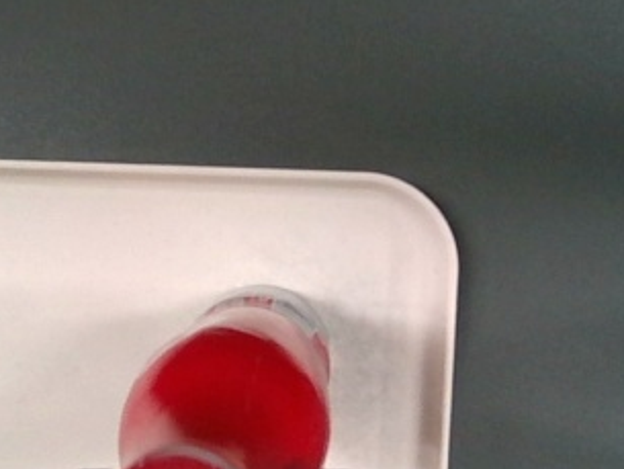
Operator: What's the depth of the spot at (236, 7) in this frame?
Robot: Approximately 28.6 cm.
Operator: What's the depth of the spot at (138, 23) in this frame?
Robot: Approximately 28.5 cm.
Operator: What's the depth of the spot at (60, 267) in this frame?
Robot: Approximately 28.8 cm.
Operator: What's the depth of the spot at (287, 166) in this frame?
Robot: Approximately 28.8 cm.
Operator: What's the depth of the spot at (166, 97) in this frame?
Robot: Approximately 28.6 cm.
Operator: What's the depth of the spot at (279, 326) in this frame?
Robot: Approximately 21.4 cm.
